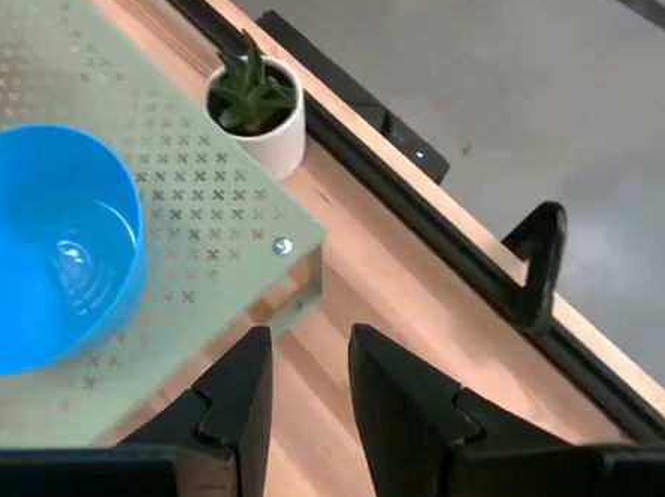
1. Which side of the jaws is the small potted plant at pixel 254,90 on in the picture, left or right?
left
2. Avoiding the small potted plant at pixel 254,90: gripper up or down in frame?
down
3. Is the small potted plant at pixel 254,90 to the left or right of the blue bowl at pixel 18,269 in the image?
right
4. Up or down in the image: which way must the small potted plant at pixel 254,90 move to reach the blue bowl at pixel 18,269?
down
